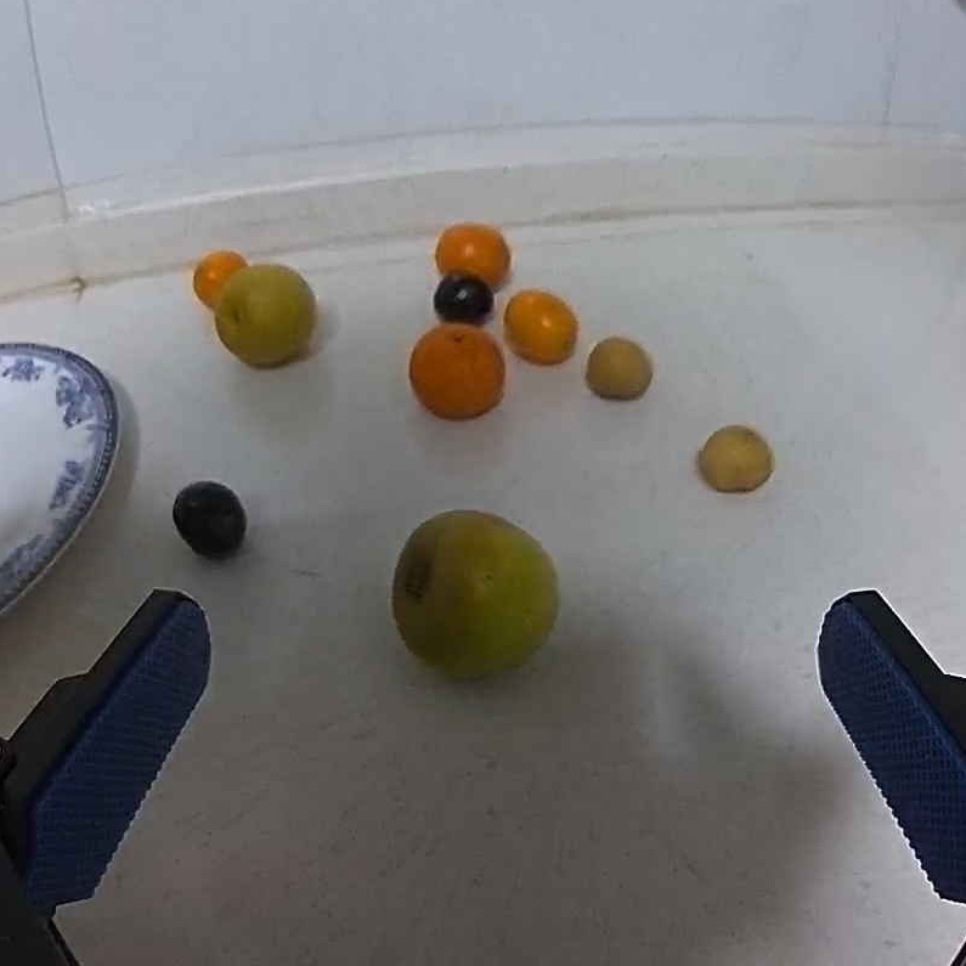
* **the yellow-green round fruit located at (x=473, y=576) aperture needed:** 1.9in
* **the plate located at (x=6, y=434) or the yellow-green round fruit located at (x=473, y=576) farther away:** the plate
